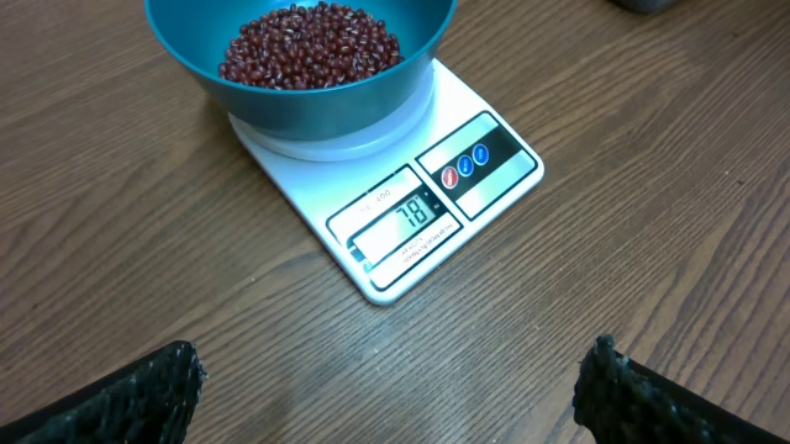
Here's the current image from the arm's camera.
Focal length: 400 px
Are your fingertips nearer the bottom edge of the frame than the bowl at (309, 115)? Yes
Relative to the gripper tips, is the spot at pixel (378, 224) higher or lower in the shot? Higher
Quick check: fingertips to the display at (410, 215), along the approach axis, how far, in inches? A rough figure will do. 6
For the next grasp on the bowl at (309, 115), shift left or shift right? left
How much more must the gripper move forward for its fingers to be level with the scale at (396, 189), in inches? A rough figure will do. 7
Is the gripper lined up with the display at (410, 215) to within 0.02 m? No
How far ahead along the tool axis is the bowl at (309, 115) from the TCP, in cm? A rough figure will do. 13
